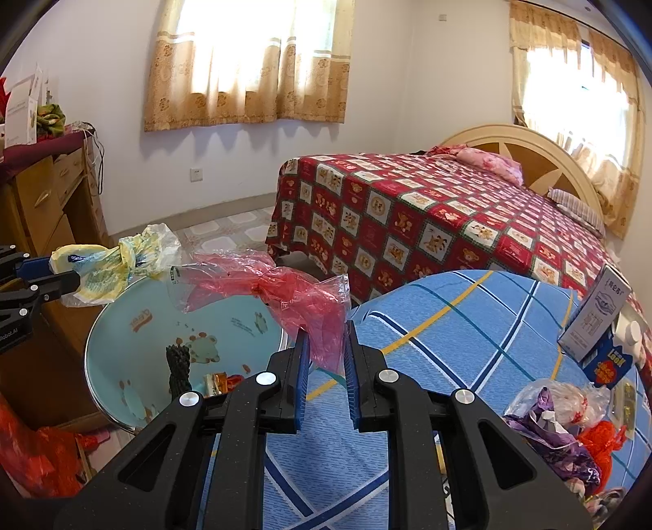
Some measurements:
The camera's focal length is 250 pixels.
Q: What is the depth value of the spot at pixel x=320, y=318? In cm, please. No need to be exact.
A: 11 centimetres from the camera.
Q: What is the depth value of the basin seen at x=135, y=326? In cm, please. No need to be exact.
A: 25 centimetres from the camera.
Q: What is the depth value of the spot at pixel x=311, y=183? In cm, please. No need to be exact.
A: 91 centimetres from the camera.
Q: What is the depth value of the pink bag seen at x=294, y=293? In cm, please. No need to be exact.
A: 12 centimetres from the camera.
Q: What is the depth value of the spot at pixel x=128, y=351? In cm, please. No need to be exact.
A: 23 centimetres from the camera.
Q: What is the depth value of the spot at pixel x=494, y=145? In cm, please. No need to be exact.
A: 176 centimetres from the camera.
